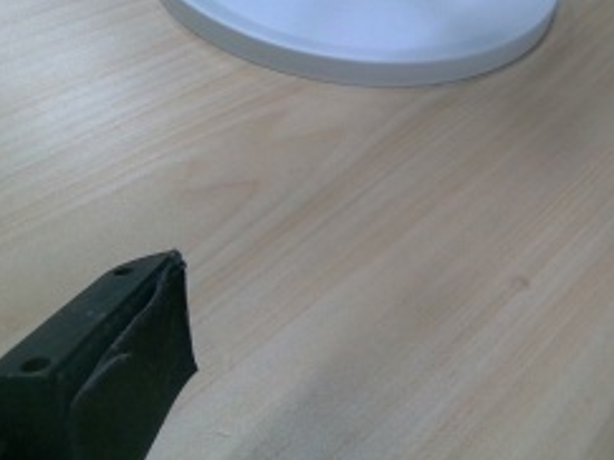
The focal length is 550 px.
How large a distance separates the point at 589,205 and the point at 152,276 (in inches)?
6.50

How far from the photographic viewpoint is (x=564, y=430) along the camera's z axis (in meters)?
0.140

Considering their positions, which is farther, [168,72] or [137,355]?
[168,72]

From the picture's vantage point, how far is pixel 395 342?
0.511 feet

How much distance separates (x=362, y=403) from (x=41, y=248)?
10.6 cm

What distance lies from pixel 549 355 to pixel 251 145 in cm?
12.3

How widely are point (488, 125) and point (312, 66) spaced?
0.075 meters

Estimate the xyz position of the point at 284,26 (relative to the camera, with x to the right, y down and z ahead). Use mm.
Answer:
(-9, -84, 231)

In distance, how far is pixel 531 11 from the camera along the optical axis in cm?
25.0

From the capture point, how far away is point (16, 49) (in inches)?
9.10

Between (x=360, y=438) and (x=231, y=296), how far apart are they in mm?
55

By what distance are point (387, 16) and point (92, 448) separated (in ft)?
0.722

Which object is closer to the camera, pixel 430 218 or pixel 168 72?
pixel 430 218

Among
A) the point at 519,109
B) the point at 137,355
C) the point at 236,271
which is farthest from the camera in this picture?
the point at 519,109

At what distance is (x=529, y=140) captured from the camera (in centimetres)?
21.1

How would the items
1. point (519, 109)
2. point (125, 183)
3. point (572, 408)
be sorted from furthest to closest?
1. point (519, 109)
2. point (125, 183)
3. point (572, 408)

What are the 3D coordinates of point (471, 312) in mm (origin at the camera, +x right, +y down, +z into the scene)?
(50, 25, 163)

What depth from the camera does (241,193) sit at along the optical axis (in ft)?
0.618

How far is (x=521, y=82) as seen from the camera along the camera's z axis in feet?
0.767

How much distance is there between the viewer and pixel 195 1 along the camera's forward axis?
238mm

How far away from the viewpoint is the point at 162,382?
0.087m

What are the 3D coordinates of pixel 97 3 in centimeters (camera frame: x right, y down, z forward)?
(-9.1, -10.0, 25.4)

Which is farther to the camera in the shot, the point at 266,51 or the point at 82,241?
the point at 266,51
